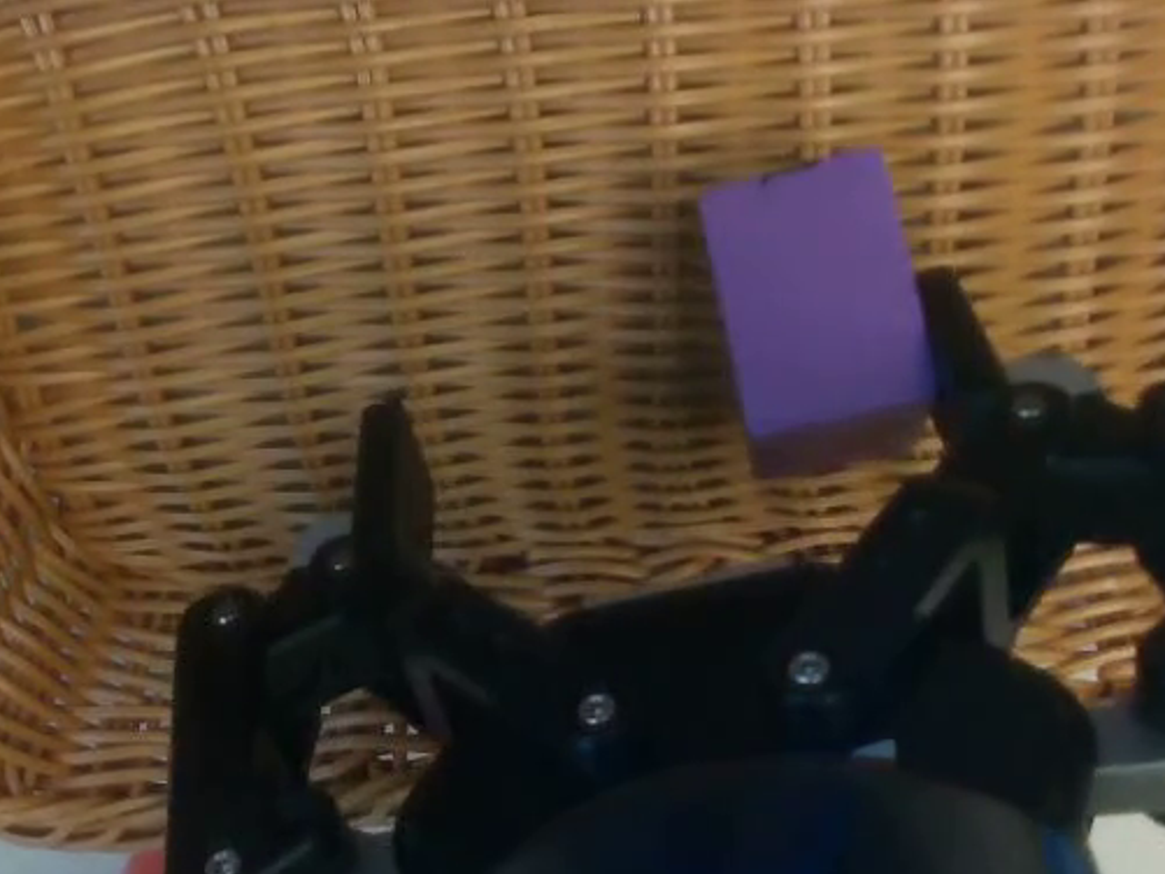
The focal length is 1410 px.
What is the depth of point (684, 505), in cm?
30.1
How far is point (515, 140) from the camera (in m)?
0.257
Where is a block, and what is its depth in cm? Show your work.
Pixel: (810, 261)
Edges: (727, 335), (918, 294)
Size in pixels = √((918 − 727)² + (335 − 294)²) = 195 px
Physical size ≈ 2.8 cm
Distance = focal length × physical size / size in pixels = 1410 × 2.8 / 195 = 20.2 cm
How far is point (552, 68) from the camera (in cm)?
25.0
